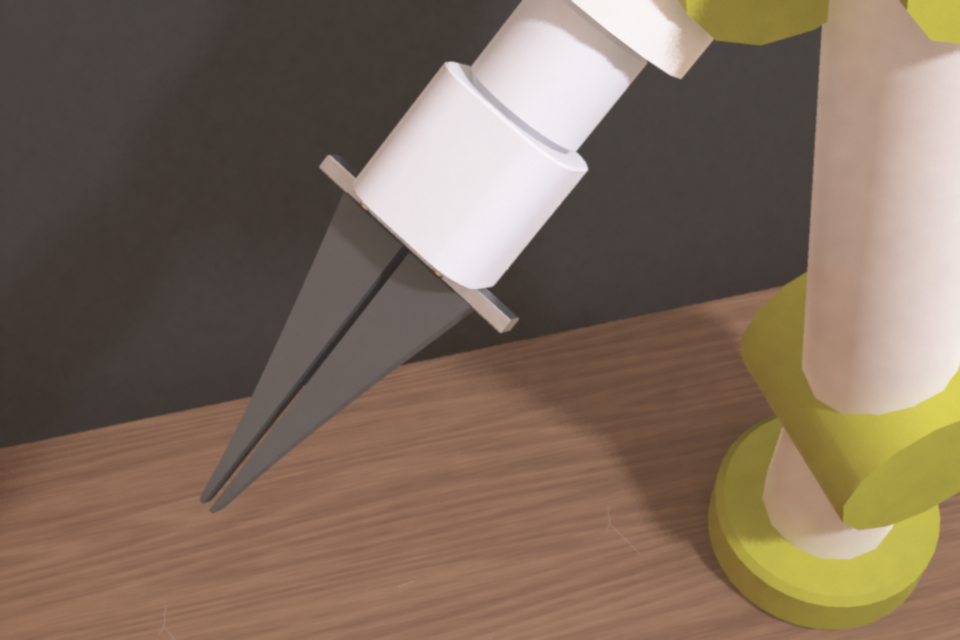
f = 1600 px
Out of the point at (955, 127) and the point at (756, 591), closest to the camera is the point at (955, 127).
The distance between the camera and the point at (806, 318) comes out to 681 millimeters.
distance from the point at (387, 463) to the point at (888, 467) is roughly 295 millimeters
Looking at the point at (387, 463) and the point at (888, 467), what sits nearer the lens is the point at (888, 467).
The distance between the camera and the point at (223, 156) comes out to 823 millimeters.
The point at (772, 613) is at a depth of 826 millimeters.
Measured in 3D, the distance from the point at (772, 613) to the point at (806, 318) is 210 millimeters.
